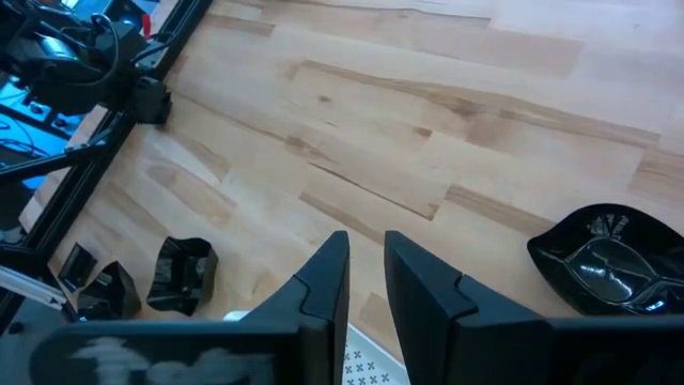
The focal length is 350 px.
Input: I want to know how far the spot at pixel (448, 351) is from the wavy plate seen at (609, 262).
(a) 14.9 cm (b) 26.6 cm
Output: (b) 26.6 cm
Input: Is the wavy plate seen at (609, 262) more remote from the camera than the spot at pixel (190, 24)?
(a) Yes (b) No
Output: (b) No
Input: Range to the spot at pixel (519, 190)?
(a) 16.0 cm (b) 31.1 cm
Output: (b) 31.1 cm
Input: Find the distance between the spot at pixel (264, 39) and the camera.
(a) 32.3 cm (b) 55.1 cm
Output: (b) 55.1 cm
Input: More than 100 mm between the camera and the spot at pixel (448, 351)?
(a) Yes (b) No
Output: (b) No
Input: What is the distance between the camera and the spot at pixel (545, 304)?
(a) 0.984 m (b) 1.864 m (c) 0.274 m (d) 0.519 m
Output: (c) 0.274 m
